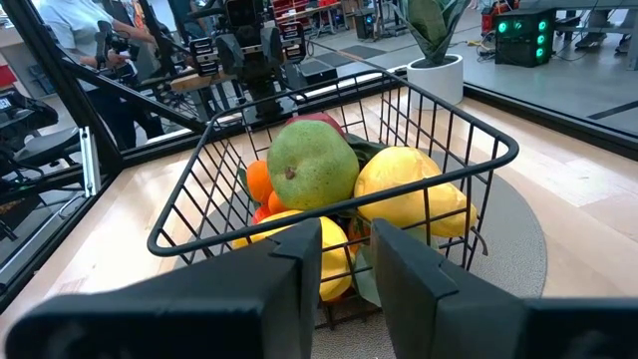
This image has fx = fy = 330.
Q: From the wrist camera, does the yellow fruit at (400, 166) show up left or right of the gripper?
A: right
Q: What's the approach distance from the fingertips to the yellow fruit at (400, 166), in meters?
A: 0.139 meters
